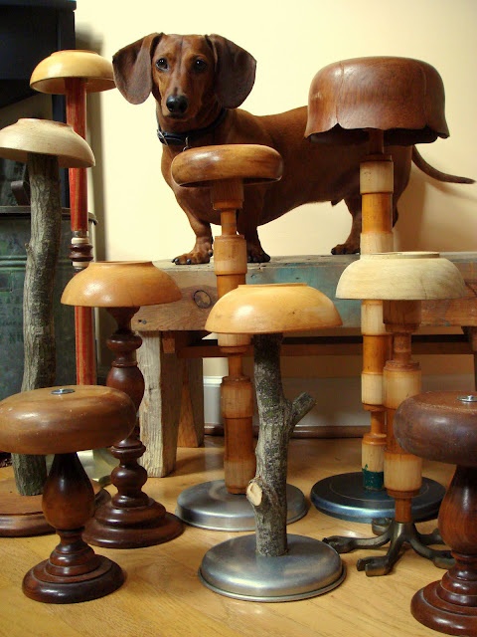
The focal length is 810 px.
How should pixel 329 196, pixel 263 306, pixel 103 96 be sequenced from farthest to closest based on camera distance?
1. pixel 103 96
2. pixel 329 196
3. pixel 263 306

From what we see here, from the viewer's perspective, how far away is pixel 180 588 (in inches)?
49.3

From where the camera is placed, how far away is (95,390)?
1.21 meters

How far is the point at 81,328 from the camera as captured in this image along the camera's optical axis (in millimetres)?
1798

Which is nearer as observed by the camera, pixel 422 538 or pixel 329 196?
pixel 422 538

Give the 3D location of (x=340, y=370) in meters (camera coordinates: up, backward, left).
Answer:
(-0.15, -2.30, -0.29)

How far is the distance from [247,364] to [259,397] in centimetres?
111

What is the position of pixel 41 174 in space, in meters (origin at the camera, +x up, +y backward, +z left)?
(0.27, -1.51, 0.37)

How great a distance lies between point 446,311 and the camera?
1576 mm

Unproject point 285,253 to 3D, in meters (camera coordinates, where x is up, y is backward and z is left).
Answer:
(0.18, -2.29, -0.13)

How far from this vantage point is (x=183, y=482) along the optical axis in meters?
1.83

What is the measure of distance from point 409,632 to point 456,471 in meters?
0.23

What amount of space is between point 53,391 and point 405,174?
1.10 m

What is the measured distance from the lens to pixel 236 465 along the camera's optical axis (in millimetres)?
1570

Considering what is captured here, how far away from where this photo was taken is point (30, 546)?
146 cm

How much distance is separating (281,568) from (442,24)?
1.55 meters

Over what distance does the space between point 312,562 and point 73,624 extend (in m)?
0.37

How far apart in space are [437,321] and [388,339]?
0.38 ft

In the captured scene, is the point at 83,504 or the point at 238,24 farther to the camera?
the point at 238,24

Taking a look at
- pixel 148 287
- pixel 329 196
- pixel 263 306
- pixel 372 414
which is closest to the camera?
pixel 263 306

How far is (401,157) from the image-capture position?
75.1 inches

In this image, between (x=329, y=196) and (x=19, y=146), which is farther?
(x=329, y=196)

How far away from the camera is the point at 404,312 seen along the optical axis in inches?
48.8
